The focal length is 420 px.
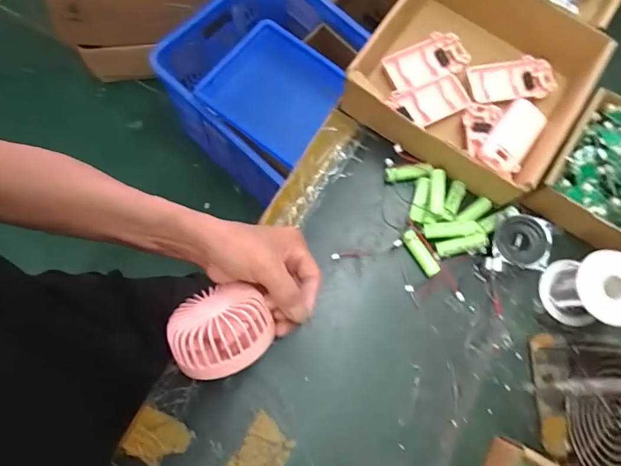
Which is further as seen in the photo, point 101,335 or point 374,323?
point 101,335

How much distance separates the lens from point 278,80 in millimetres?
903

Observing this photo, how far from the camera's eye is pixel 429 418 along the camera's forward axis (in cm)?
40.0

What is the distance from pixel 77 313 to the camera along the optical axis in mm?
476

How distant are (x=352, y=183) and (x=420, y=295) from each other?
13.8 centimetres

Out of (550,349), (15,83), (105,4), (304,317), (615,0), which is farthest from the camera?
(15,83)

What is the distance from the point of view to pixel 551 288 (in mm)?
434

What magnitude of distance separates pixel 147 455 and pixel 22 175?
0.899ft

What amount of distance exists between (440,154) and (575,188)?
0.476 feet

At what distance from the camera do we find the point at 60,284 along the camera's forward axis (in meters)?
0.50

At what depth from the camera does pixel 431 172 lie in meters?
0.43

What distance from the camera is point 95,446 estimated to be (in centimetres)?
40.5

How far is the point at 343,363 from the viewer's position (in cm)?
41.4

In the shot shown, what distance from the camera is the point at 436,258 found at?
1.402ft

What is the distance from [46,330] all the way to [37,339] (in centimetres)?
1.2

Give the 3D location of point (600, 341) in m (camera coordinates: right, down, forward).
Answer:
(0.272, 0.101, 0.394)

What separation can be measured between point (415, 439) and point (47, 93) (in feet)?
4.31

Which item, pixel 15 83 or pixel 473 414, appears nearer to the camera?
pixel 473 414

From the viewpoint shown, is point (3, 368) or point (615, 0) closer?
point (3, 368)

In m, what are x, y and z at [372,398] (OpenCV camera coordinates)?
(0.060, 0.159, 0.405)

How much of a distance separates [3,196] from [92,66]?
90.0 cm

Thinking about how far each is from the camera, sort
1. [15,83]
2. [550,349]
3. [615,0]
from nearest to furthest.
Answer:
[550,349]
[615,0]
[15,83]

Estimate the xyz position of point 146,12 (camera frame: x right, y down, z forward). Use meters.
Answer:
(-0.385, -0.517, 0.990)
